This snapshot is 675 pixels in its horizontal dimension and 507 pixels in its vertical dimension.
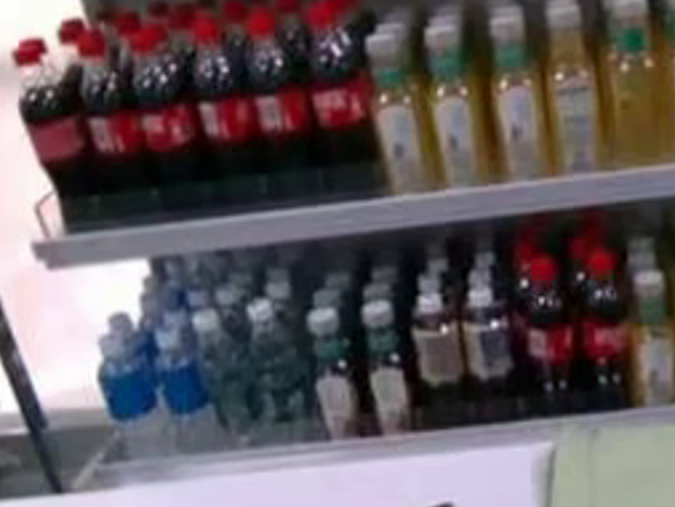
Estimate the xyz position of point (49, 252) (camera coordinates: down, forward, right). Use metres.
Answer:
(0.001, 1.208, -0.349)

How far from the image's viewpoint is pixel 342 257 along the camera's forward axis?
1.36 metres

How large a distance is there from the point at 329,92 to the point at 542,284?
13.72 inches

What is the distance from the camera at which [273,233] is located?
112.2 centimetres

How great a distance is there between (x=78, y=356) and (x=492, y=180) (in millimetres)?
1204

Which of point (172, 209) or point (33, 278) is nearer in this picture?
point (172, 209)

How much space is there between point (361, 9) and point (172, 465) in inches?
26.20

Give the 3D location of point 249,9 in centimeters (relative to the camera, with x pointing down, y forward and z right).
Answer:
(-30.9, 119.6, -10.3)

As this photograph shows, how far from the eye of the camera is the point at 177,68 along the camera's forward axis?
43.93 inches

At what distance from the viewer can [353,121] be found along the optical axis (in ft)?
3.56

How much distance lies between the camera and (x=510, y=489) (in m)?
0.37

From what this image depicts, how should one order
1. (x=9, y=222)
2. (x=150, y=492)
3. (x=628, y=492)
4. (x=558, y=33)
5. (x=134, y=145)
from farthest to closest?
(x=9, y=222)
(x=134, y=145)
(x=558, y=33)
(x=150, y=492)
(x=628, y=492)

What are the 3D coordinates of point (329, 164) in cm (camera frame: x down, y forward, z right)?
(-10.8, 111.8, -0.4)

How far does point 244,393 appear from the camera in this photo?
48.38 inches

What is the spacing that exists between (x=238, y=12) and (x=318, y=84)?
0.18 metres

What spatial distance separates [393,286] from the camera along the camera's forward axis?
48.04 inches

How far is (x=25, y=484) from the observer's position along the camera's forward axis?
202.7 cm

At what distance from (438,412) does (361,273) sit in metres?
0.24

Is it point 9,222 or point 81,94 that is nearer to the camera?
point 81,94

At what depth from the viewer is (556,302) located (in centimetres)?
108.7

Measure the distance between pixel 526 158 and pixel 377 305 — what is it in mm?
277

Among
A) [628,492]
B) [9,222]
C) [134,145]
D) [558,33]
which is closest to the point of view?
[628,492]
